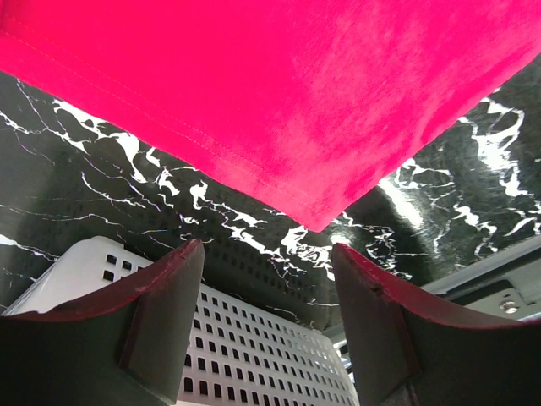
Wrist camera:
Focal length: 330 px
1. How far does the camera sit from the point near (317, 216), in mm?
217 millimetres
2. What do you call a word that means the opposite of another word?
An antonym
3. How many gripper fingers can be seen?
Two
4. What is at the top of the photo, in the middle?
It is a piece of bright pinkish-red fabric with a stitched edge.
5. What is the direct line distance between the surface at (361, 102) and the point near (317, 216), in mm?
79 millimetres
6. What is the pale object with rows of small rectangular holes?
It looks like a plastic basket or bin with perforated sides.
